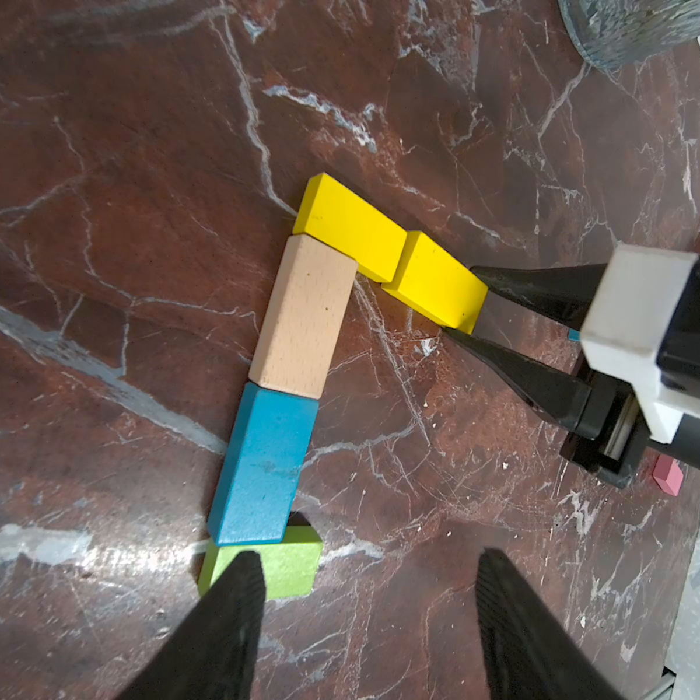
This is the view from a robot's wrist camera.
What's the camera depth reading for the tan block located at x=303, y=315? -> 16.0 centimetres
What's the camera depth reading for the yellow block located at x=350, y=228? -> 17.0 centimetres
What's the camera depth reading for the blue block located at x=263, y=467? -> 15.9 centimetres
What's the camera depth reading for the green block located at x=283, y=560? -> 17.3 centimetres
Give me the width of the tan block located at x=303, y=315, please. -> 3.2 centimetres
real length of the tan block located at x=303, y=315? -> 5.9 centimetres
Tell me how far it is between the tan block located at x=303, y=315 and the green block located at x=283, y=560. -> 10.2 centimetres
